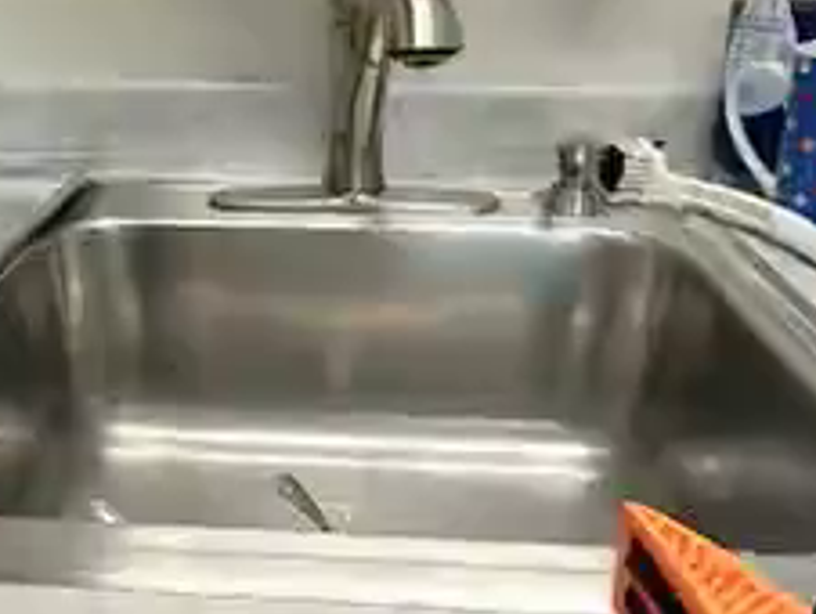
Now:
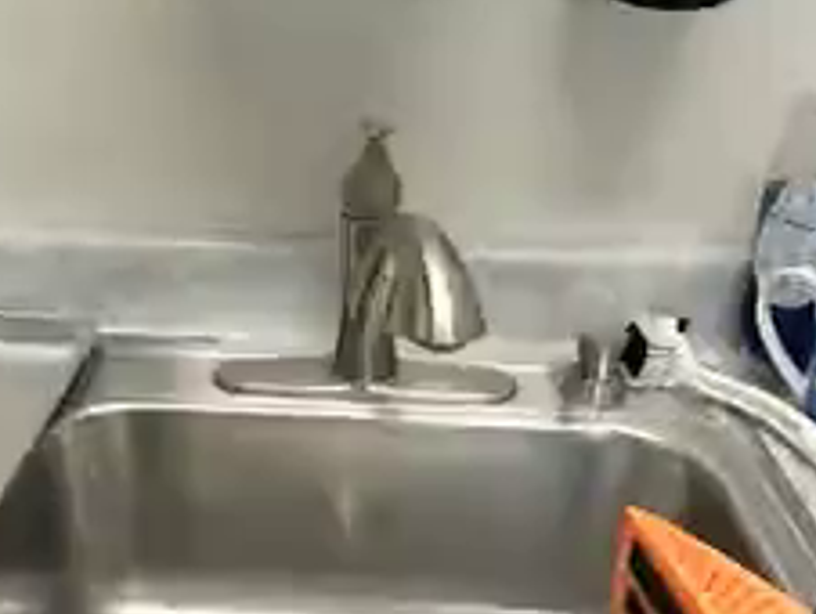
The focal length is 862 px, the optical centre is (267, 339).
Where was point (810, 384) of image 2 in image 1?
[780, 176]
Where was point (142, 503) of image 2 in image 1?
[135, 329]
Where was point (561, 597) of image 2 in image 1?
[548, 407]
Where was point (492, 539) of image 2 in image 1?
[479, 350]
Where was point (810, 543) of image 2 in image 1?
[782, 300]
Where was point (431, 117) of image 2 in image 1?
out of view
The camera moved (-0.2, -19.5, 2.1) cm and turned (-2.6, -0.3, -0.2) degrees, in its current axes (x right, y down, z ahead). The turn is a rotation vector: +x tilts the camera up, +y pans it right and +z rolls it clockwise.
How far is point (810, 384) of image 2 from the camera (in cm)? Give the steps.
In image 1: (780, 176)
Lens distortion: small
With the camera's turn undone = (780, 176) rotated by (2.6, 0.3, 0.2) degrees = (792, 136)
Parallax in y = 136 - 384 = -248 px
Pixels from centre = 136 - 339 = -203 px
Depth = (focal length · move down - pixels from centre · move ahead) / parallax = (862 · (-19.5) - (-203) · 2.1) / (-248) = (-16809 - (-426.3)) / (-248) = -16382.7 / (-248) = 66.1 cm
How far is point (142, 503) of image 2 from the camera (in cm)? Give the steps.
In image 1: (135, 329)
Lens distortion: small
With the camera's turn undone = (135, 329) rotated by (2.6, 0.3, 0.2) degrees = (140, 289)
Parallax in y = 289 - 503 = -214 px
Pixels from centre = 289 - 339 = -50 px
Depth = (focal length · move down - pixels from centre · move ahead) / parallax = (862 · (-19.5) - (-50) · 2.1) / (-214) = (-16809 - (-105)) / (-214) = -16704 / (-214) = 78.1 cm
